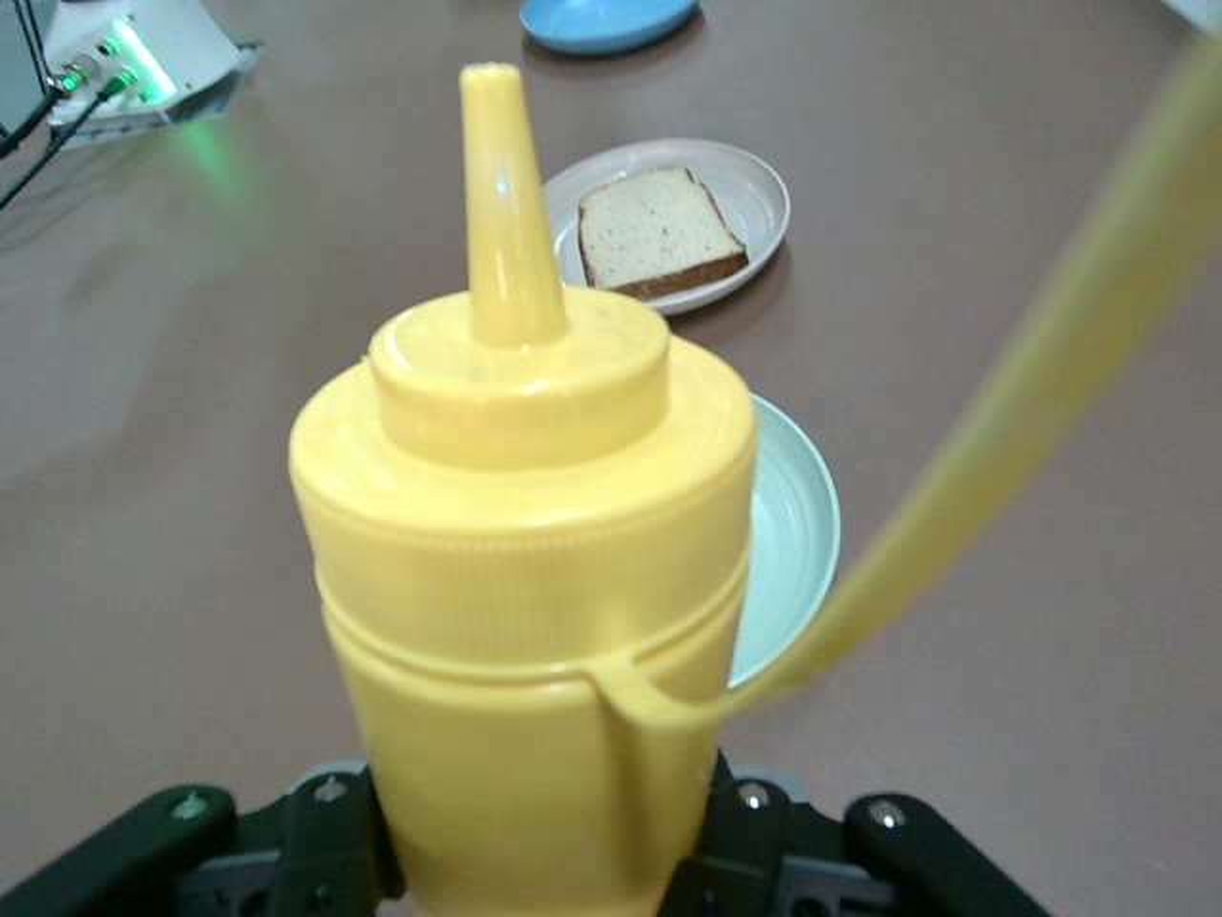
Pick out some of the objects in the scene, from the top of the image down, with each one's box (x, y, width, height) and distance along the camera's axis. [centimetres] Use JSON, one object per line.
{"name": "white plate", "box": [544, 139, 246, 176], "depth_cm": 53.6}
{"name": "bread slice", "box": [579, 168, 169, 132], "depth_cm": 52.5}
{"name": "white plate", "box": [729, 395, 111, 291], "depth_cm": 37.8}

